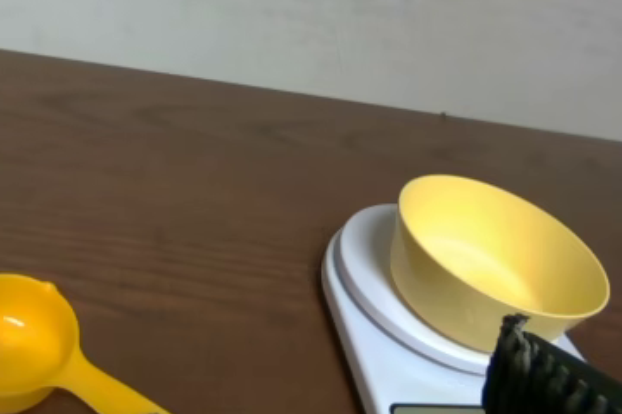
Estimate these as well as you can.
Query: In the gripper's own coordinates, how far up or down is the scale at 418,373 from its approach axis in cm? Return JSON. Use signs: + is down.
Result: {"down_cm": 15.7}
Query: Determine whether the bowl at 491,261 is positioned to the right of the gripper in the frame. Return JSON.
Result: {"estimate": true}
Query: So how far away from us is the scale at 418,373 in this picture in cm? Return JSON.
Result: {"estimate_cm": 29.6}
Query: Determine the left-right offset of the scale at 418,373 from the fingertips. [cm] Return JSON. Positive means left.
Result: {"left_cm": -10.1}
